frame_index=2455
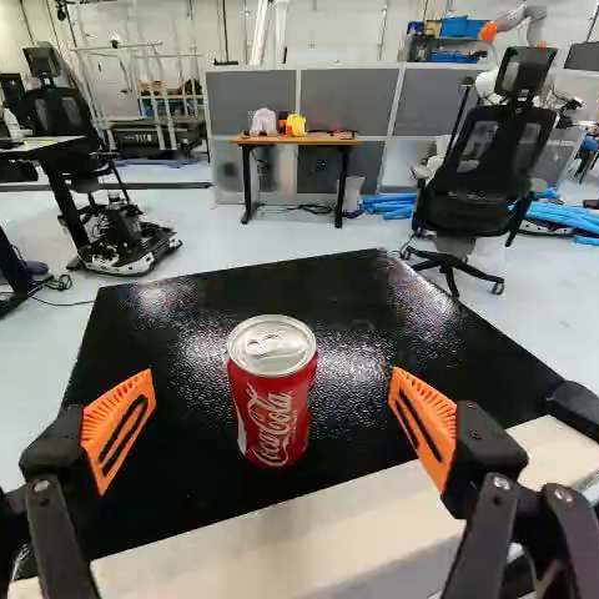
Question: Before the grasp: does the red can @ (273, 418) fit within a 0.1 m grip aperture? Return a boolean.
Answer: True

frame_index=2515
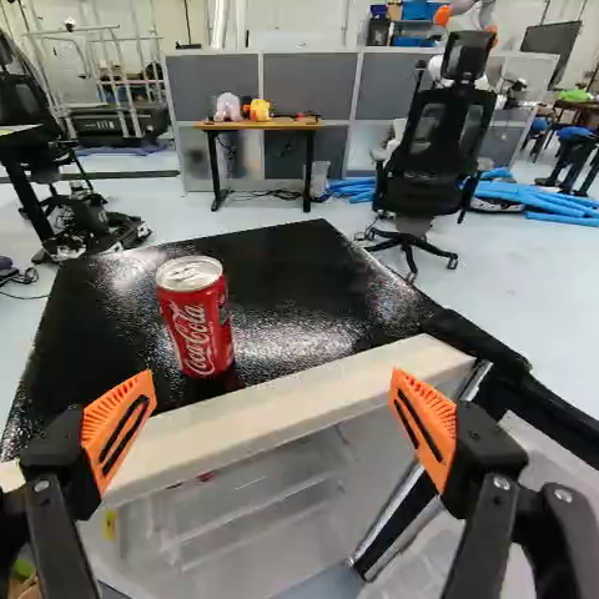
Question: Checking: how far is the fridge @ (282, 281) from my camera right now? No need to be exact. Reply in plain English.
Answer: About 0.4 m.

